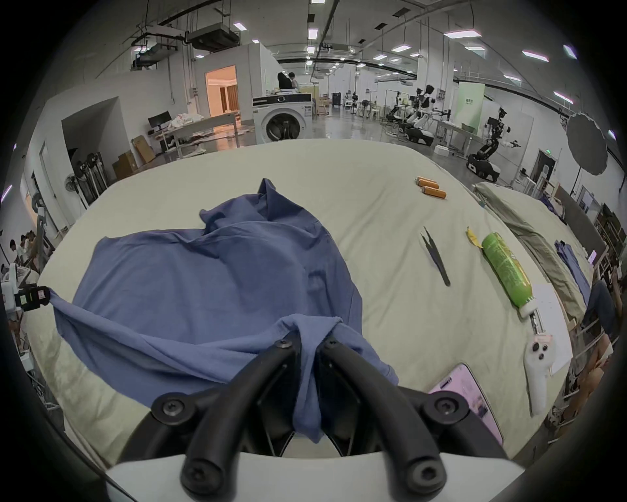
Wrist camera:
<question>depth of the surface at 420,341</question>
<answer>18.4 cm</answer>
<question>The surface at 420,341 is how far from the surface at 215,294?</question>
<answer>27.5 cm</answer>
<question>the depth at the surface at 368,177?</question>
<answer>48.0 cm</answer>
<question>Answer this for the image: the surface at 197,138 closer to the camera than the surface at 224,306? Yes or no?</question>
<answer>no</answer>
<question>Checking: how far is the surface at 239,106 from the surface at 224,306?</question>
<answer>717.6 cm</answer>
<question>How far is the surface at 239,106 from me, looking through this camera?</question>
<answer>473.4 cm</answer>
